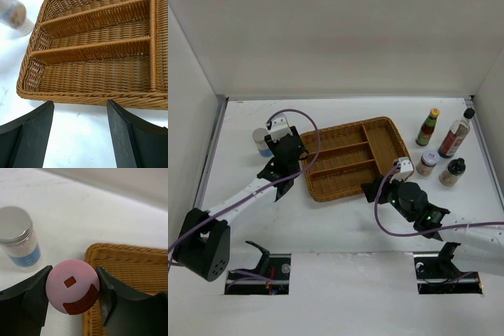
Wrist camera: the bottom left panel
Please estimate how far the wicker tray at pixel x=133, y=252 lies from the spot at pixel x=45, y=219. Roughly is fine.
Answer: 24 cm
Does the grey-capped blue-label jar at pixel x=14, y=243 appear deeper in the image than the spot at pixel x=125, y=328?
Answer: yes
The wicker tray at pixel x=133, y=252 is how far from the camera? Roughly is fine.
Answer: 31 cm
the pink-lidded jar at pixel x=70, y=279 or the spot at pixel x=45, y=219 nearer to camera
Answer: the pink-lidded jar at pixel x=70, y=279
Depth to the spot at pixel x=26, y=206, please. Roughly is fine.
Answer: 38 cm
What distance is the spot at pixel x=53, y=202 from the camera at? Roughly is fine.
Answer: 40 cm
